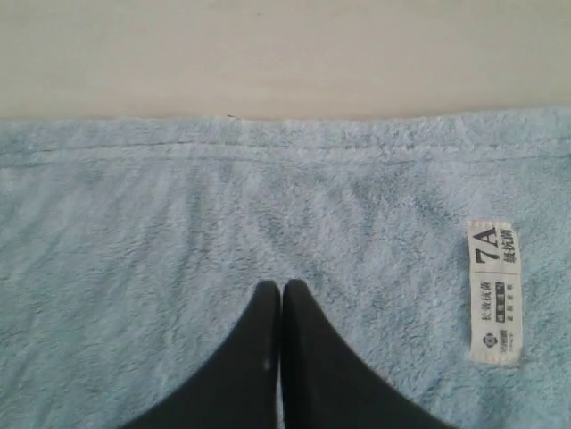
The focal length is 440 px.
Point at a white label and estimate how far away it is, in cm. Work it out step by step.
Location: (492, 291)
Edge pixels: (493, 221), (497, 364)
Span in the image = sqrt((497 - 493)^2 + (364 - 221)^2) = 143 px
Physical span: about 5.9 cm
Distance = focal length * physical span / span in the image = 440 * 5.9 / 143 = 18.2 cm
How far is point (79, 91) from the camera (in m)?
0.244
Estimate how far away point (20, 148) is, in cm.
24.0
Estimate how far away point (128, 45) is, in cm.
24.7
